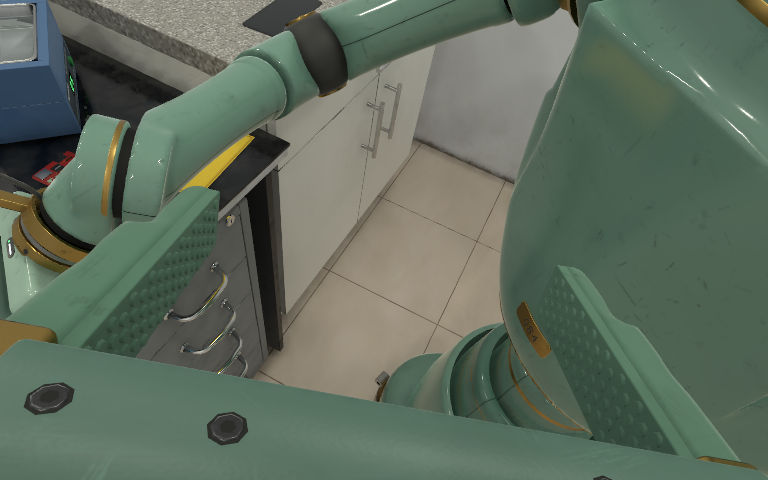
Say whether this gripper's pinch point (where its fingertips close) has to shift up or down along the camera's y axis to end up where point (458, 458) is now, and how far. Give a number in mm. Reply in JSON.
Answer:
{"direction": "down", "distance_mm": 24}

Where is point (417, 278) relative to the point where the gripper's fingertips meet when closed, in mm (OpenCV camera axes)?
(114, 127, 1422)

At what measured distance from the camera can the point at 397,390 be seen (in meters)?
1.062

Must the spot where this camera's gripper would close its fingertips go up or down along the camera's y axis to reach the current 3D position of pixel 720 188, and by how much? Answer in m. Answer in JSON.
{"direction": "up", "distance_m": 0.036}

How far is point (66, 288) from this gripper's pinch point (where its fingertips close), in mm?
90

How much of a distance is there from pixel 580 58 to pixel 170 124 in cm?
33.0

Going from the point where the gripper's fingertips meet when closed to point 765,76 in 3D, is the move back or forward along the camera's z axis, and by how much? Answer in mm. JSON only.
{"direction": "forward", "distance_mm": 98}

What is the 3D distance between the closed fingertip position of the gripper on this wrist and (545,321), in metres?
0.057

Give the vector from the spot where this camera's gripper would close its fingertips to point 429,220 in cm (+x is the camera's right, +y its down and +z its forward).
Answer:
(17.2, -7.9, 159.3)

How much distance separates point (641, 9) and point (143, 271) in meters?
0.373

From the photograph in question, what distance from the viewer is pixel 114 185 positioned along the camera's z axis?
321mm

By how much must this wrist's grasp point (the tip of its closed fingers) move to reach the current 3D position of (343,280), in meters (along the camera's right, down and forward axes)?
(-0.136, 0.130, 1.375)

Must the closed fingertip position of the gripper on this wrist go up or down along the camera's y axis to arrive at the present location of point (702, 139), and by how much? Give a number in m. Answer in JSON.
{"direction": "up", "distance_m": 0.066}

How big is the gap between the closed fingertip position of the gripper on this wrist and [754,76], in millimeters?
249

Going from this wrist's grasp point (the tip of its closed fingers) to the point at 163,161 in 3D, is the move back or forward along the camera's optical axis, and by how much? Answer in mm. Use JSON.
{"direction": "forward", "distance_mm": 177}

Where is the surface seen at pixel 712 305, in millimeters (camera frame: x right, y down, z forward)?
(216, 43, 302)

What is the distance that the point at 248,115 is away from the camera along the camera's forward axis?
0.438 meters

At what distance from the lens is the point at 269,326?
1248mm

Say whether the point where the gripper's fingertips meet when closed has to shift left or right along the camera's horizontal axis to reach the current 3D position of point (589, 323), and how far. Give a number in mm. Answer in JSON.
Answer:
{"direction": "right", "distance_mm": 56}

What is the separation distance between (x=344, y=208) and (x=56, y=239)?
0.977 metres
